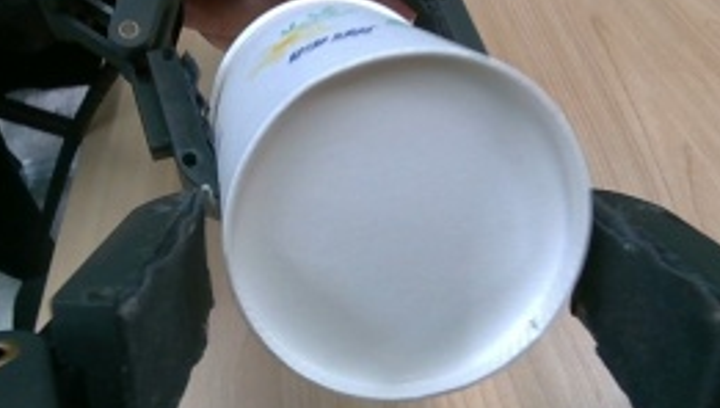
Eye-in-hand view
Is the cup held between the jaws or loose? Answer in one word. Held
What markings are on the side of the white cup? It has dark lettering with a yellow and green design.
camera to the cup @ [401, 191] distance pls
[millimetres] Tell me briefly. It's 84 mm away.
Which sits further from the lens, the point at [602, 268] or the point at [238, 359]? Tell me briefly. The point at [238, 359] is the more distant one.
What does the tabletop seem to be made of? Light-coloured wood
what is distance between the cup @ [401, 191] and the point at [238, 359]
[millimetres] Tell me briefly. Just about 217 mm.
